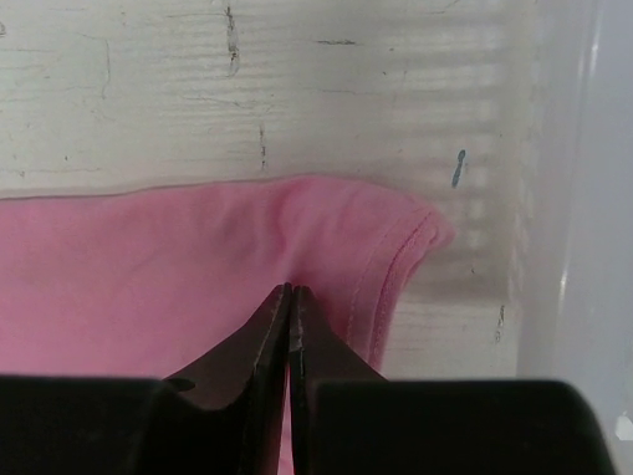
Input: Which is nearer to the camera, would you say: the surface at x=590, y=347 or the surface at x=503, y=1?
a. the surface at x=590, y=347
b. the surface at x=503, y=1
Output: b
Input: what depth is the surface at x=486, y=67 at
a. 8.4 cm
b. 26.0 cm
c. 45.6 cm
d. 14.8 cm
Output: d
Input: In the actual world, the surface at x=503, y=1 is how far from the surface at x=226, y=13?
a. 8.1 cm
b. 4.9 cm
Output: a
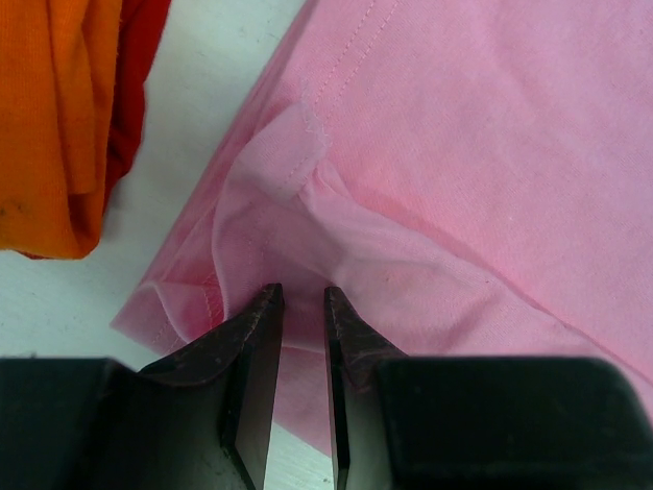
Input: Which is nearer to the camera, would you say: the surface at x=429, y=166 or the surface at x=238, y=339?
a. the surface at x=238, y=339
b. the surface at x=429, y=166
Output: a
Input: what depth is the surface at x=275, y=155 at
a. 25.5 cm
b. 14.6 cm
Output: b
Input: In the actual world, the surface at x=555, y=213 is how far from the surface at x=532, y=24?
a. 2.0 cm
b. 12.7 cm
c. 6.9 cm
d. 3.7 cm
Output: c
